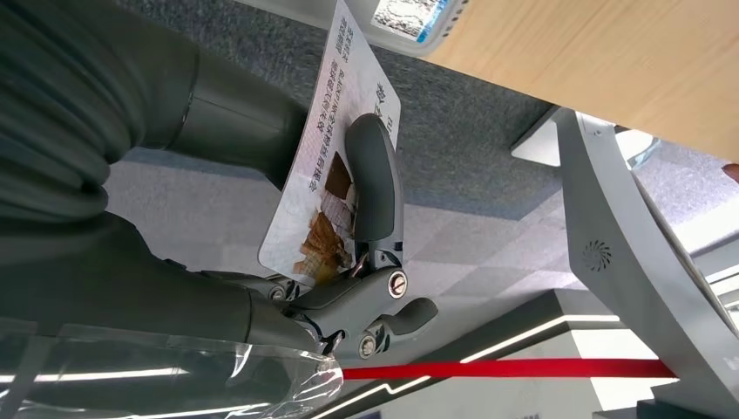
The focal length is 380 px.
depth at the surface at (454, 147)	1.43 m.
greater camera distance (the surface at (436, 113), the surface at (499, 326))	The surface at (499, 326).
depth at the surface at (545, 77)	0.22 m.
direct distance the surface at (436, 113)–the surface at (454, 147)	0.20 m.
